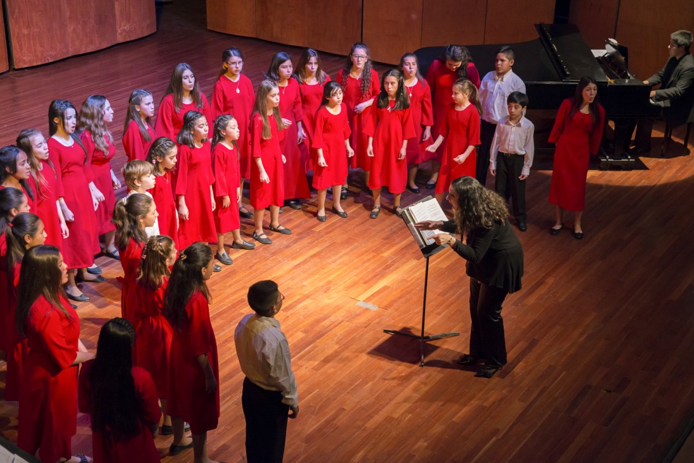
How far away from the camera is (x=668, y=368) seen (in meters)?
4.98

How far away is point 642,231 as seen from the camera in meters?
6.70

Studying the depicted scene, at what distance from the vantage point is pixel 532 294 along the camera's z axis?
577 centimetres

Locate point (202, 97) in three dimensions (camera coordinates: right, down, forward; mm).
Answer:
(-1186, -1095, 6473)

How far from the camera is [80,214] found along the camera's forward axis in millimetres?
5480

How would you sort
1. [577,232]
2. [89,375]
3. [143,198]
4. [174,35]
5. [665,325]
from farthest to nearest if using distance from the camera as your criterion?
[174,35] → [577,232] → [665,325] → [143,198] → [89,375]

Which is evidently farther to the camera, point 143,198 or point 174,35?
point 174,35

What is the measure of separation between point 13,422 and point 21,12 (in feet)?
22.4

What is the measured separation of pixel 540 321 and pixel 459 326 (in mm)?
571

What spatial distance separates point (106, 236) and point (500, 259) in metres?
3.19

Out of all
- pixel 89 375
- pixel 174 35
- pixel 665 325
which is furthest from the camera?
pixel 174 35

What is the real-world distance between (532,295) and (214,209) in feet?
8.02

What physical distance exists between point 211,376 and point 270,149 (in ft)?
9.05

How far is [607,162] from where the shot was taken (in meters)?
7.93

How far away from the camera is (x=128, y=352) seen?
3.34 m

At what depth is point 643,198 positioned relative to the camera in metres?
7.31

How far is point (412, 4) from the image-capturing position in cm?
1042

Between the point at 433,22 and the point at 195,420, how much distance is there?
302 inches

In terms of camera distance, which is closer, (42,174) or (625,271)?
(42,174)

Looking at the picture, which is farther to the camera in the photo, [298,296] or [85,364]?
[298,296]

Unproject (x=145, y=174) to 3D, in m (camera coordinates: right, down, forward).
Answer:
(-1.29, -0.37, 5.04)

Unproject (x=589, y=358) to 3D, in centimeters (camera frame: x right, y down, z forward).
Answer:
(156, 81, 508)

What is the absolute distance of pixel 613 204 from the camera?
23.6ft
